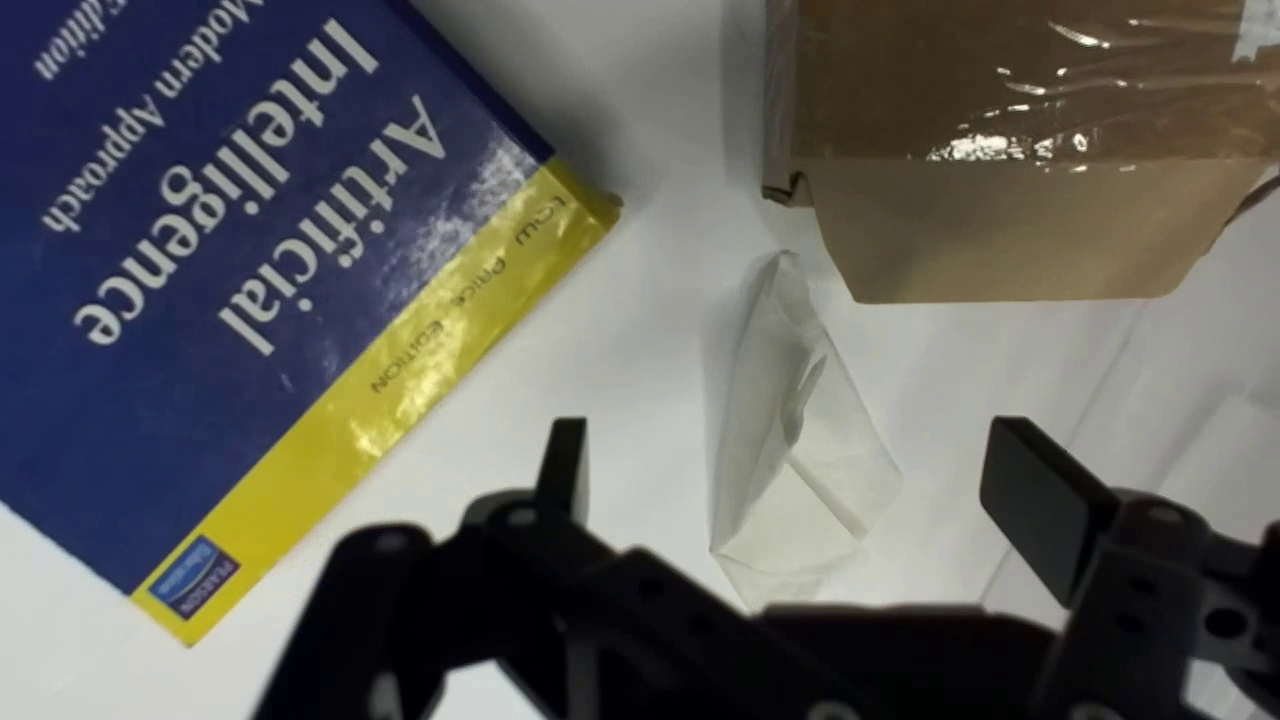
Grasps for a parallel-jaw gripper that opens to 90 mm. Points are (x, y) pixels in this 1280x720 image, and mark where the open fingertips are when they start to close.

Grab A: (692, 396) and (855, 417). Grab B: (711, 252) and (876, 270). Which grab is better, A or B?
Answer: A

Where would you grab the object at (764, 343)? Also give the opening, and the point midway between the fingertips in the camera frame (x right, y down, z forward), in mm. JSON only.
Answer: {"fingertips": [[701, 463], [924, 480]], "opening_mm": 78, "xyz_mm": [57, 37, 248]}

